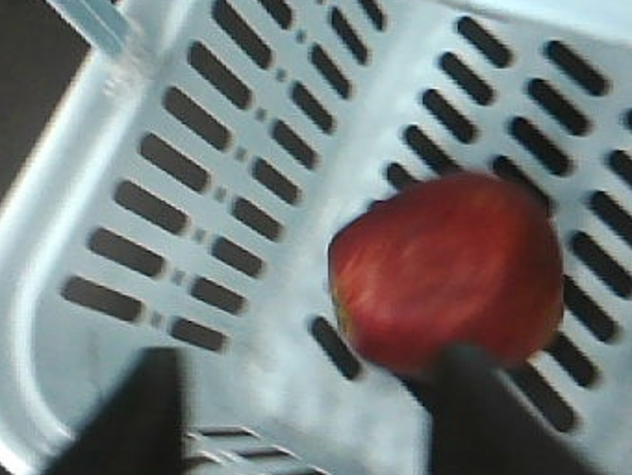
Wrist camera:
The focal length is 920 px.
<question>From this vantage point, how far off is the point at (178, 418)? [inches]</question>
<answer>4.2 inches.</answer>
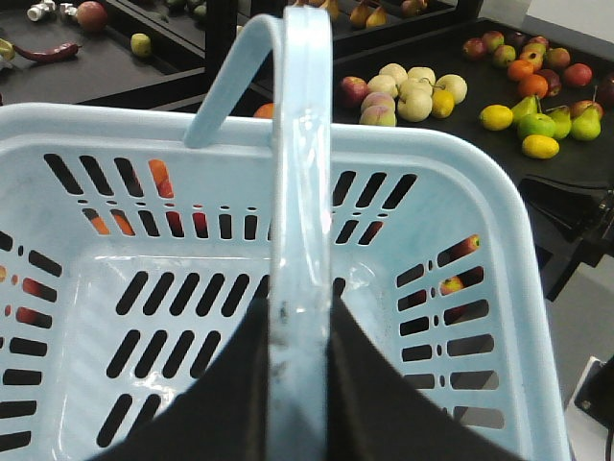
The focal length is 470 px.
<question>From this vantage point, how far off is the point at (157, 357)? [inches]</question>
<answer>12.2 inches.</answer>
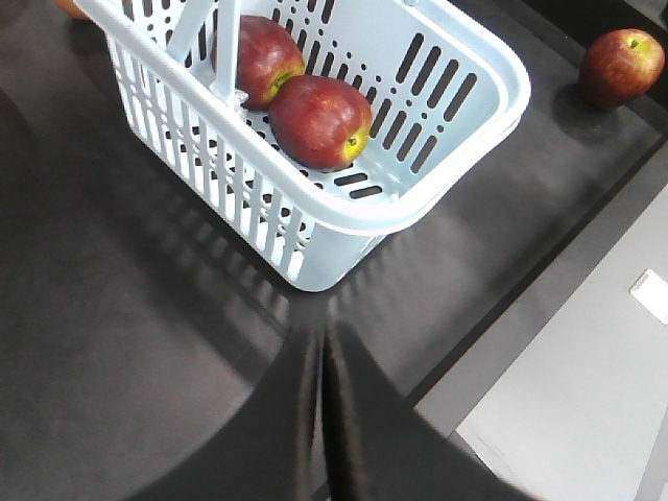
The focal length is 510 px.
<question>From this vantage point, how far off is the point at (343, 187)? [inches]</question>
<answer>17.2 inches.</answer>
